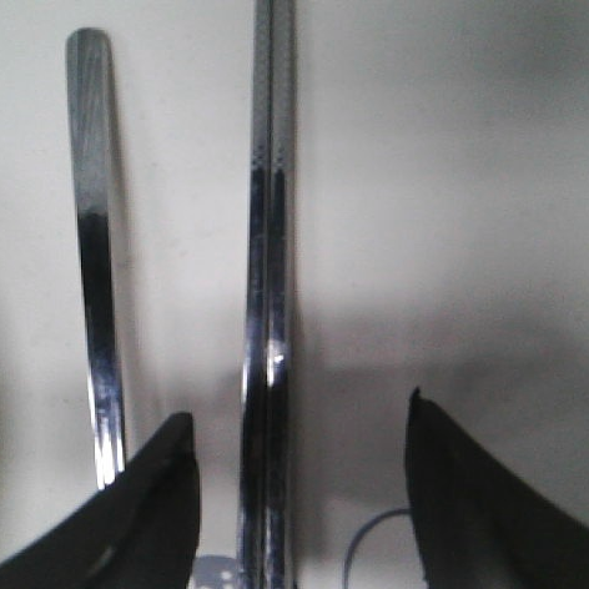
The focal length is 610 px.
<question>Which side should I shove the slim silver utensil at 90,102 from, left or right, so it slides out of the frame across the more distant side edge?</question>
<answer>left</answer>
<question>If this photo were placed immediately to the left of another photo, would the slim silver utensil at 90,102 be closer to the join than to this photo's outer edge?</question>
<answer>no</answer>
